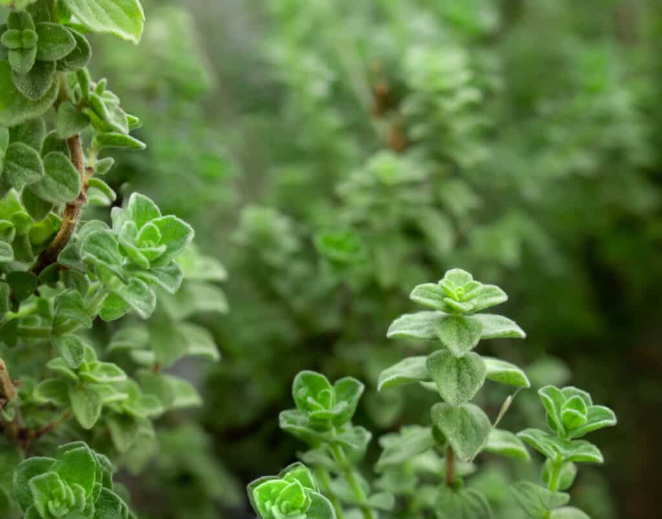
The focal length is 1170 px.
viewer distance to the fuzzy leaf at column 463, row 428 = 22.6 cm
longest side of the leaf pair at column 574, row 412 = 1.5 cm
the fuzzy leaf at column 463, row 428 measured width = 1.2 cm
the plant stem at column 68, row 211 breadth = 0.3 cm
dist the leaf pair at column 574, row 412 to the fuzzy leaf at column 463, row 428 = 2.2 cm
